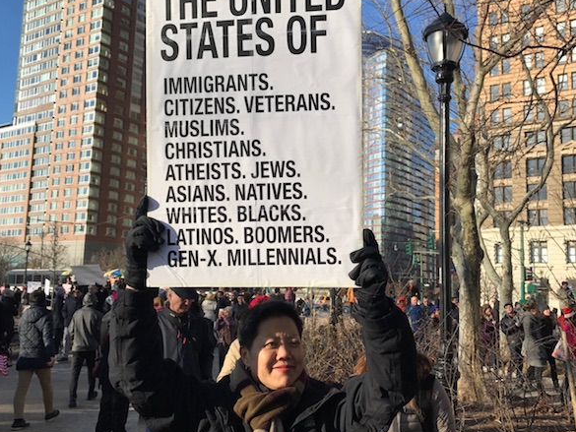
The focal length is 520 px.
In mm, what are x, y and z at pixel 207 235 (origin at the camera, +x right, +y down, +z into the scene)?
(-353, 86, 2272)

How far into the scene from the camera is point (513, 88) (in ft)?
74.8

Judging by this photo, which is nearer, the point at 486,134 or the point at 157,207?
the point at 157,207

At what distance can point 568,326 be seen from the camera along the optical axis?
320 inches

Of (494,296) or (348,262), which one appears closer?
(348,262)

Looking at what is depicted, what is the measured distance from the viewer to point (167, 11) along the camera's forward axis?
2417mm

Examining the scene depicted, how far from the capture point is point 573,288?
9.07 meters

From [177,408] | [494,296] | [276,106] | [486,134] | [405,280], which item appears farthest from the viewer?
[486,134]

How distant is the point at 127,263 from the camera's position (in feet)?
6.70

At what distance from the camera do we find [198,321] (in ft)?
17.8

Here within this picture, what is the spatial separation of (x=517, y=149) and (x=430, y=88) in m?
3.02

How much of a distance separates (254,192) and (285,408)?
0.92 metres

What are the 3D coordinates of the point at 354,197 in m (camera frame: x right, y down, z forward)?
(0.28, -0.08, 2.17)

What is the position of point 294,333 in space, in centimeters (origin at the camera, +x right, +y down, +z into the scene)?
(3, 47, 207)

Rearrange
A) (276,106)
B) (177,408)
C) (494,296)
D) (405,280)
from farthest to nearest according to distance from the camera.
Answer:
(494,296), (405,280), (276,106), (177,408)

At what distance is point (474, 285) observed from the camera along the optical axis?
31.2ft

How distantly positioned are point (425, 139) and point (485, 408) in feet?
28.5

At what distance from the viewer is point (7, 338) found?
10749mm

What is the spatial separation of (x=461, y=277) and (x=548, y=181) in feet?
154

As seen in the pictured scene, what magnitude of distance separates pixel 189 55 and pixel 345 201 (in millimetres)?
996

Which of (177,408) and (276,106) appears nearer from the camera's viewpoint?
(177,408)

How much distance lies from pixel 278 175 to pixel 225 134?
0.31 metres

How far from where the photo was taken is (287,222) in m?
2.27
